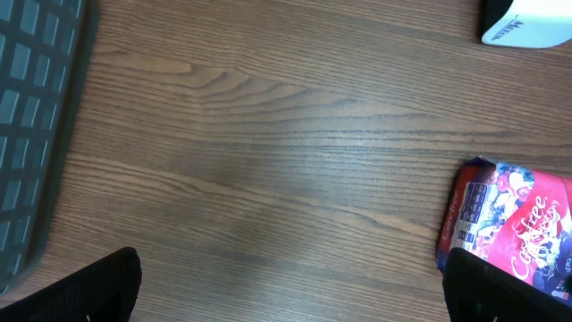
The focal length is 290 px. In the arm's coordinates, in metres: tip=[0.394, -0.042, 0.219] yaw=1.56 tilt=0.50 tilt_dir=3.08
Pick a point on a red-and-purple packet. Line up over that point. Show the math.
Red-and-purple packet: pixel (509, 220)
Where the gripper would land: (280, 200)
Offset right in the image ≈ 0.212 m
Offset up in the image ≈ -0.011 m
Image right, in the arm's axes = (cos(yaw), sin(yaw)) = (cos(1.56), sin(1.56)) = (0.011, 1.000)
Image up, in the arm's axes = (-sin(yaw), cos(yaw)) = (-1.000, 0.011)
Move = offset right × image right + offset up × image up = 0.212 × (0.011, 1.000) + (-0.011) × (-1.000, 0.011) = (0.013, 0.212) m
Goal = tip + move = (0.394, -0.042) + (0.013, 0.212) = (0.407, 0.170) m
Length of the move = √(0.013² + 0.212²) = 0.212 m
Lined up already (within 0.02 m)? 0.212 ≥ 0.02, so no
